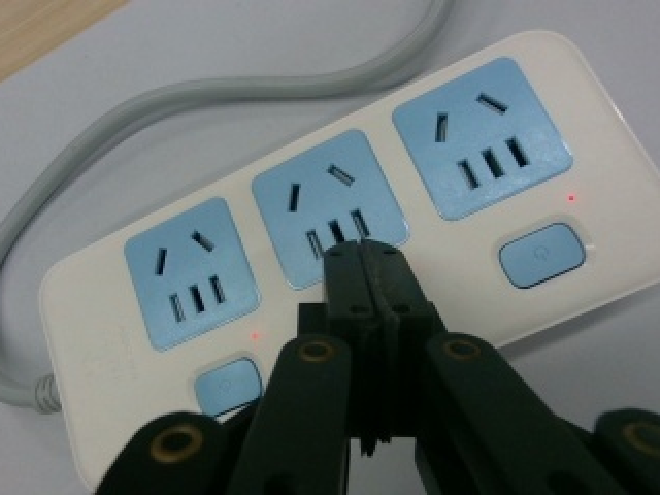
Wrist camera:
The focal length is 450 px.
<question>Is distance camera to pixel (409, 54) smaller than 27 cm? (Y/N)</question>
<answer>Y.</answer>
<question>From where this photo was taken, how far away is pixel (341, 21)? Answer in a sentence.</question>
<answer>Looking through the camera, pixel (341, 21) is about 16.2 cm away.</answer>
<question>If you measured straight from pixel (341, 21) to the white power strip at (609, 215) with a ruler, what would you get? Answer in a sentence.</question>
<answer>The direct distance between pixel (341, 21) and the white power strip at (609, 215) works out to 11.2 cm.</answer>
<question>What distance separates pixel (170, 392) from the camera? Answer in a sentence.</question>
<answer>Pixel (170, 392) sits 11.8 cm from the camera.</answer>
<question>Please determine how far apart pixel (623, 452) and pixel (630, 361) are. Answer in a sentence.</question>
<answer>The actual distance between pixel (623, 452) and pixel (630, 361) is close to 8.5 cm.</answer>
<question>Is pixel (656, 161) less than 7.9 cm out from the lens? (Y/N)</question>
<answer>N.</answer>
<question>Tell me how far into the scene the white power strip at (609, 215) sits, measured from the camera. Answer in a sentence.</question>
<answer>The camera is separated from the white power strip at (609, 215) by 10.3 cm.</answer>
